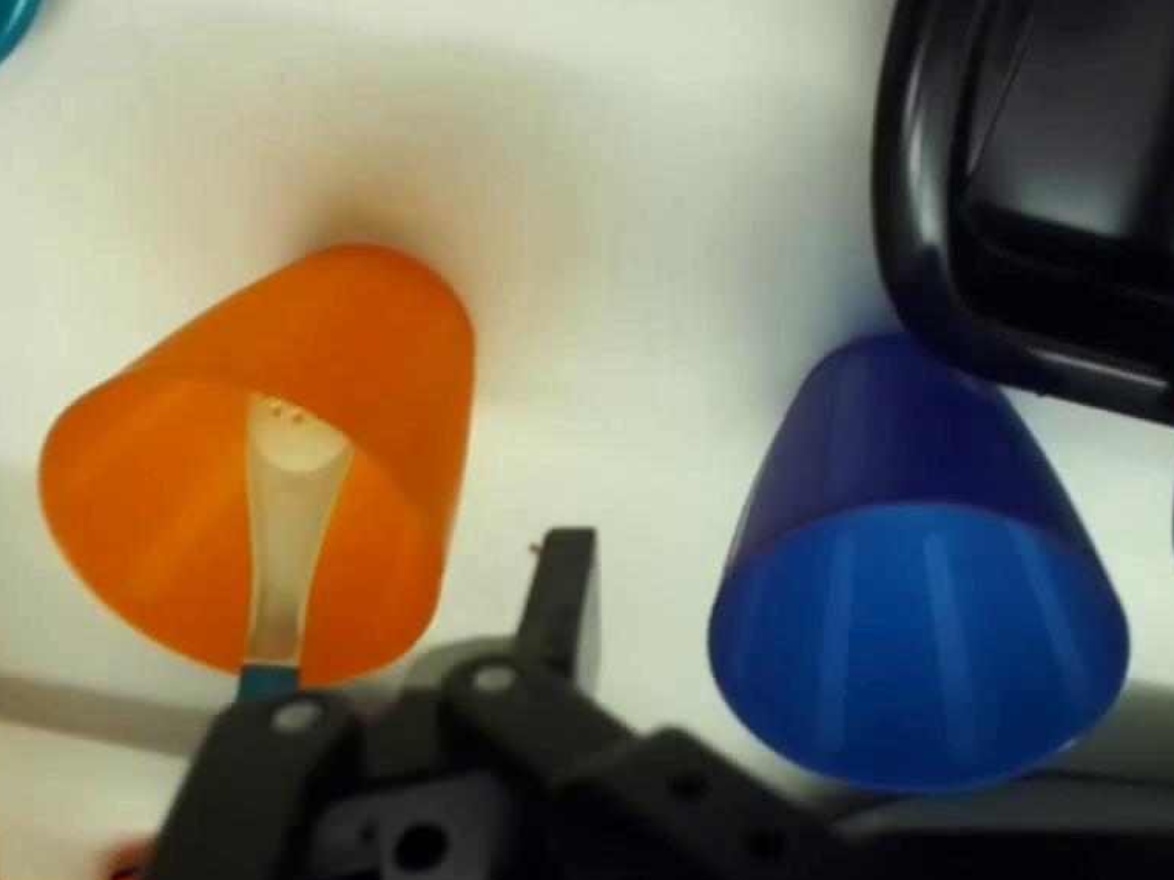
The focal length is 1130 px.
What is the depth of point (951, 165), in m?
0.214
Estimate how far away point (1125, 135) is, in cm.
23.0
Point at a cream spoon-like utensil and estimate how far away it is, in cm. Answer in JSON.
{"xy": [286, 527], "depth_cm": 23.9}
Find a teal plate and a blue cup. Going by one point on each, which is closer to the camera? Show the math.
Teal plate: at (11, 3), depth ~ 23.4 cm
Blue cup: at (914, 542), depth ~ 27.8 cm
Compare the depths: 23.4 < 27.8
Answer: teal plate
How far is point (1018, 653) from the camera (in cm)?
24.1
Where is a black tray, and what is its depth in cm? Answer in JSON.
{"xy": [921, 263], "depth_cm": 22.2}
